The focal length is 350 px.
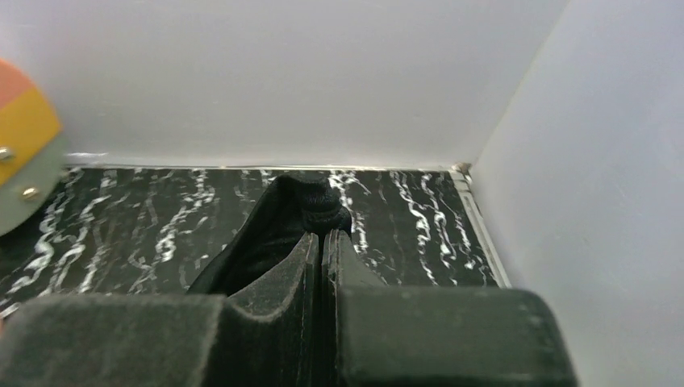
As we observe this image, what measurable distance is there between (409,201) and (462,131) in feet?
0.595

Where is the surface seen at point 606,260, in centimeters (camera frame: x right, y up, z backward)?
(33.5, -8.1, -43.9)

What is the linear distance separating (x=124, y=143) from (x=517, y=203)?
716 mm

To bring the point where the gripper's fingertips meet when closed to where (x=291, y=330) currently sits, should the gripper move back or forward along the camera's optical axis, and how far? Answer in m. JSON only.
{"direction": "back", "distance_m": 0.081}

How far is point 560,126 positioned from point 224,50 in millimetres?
523

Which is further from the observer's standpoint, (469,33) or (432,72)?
(432,72)

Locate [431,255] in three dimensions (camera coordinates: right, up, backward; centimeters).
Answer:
(15.2, -10.1, -59.9)

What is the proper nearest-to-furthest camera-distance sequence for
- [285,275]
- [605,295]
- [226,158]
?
[285,275], [605,295], [226,158]

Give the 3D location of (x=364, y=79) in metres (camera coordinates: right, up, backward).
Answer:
(0.038, 0.200, -0.593)

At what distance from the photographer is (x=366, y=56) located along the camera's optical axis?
1.848 feet

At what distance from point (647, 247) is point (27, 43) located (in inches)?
33.40

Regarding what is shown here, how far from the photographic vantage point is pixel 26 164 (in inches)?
19.51

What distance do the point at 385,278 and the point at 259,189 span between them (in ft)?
0.911

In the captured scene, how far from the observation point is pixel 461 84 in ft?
2.030

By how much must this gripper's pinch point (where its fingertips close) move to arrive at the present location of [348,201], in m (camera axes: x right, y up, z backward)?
(0.019, 0.009, -0.508)

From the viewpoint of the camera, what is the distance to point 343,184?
685 millimetres

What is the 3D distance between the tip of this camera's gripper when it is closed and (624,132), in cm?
45.4

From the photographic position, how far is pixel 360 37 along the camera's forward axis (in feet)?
1.773

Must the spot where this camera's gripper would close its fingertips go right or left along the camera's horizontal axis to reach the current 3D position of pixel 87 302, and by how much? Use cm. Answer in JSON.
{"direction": "left", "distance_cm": 1.6}

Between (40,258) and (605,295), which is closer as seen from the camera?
(605,295)

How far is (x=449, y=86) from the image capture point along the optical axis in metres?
0.620

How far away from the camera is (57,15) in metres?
0.474

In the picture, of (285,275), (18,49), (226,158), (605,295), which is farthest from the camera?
(226,158)

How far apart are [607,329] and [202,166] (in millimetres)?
681

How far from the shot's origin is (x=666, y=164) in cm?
37.4

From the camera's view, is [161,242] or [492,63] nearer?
[161,242]

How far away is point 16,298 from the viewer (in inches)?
18.23
